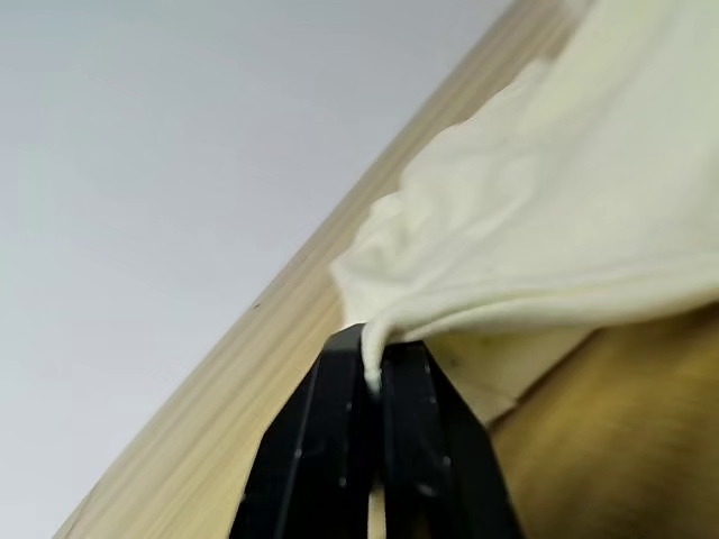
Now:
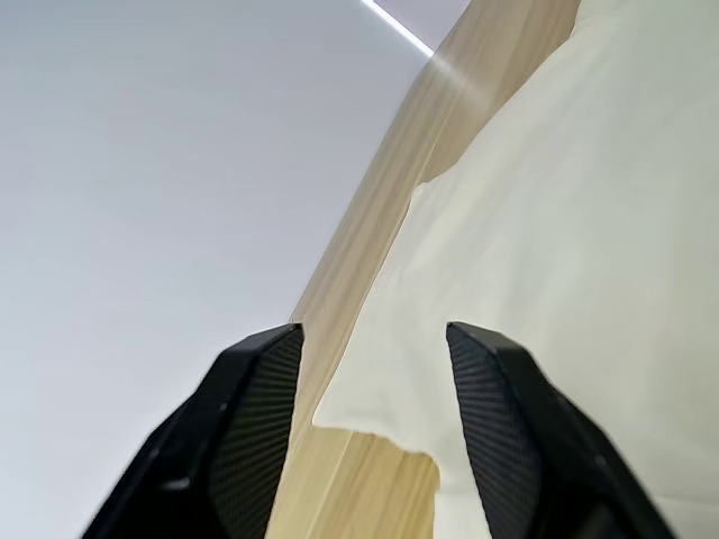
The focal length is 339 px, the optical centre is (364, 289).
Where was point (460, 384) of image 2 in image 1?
on the gripper
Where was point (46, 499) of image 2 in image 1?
[3, 362]
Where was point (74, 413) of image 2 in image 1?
[47, 278]
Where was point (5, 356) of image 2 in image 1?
out of view
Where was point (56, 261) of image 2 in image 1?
[51, 99]
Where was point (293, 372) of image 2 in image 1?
on the gripper
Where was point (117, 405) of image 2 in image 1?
[96, 281]
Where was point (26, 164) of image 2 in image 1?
out of view
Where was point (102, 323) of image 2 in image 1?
[92, 186]
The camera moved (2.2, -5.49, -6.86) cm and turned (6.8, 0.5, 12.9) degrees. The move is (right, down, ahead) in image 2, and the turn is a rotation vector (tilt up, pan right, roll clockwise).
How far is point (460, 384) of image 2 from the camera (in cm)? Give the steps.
In image 1: it moves with the camera, so can't triangulate
Depth ≈ 9.2 cm
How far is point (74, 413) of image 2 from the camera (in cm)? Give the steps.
In image 1: (47, 278)
Lens distortion: small
With the camera's turn undone = (47, 278) rotated by (-6.8, -0.5, -12.9) degrees = (47, 391)
Shift in x = 47 − 74 = -27 px
Pixels from centre = 47 − 364 = -317 px
Depth = (focal length × move right − pixels from centre × move ahead) / shift = (339 × 2.2 − (-317) × (-6.86)) / (-27) = (745.8 − 2174.62) / (-27) = -1428.82 / (-27) = 52.9 cm
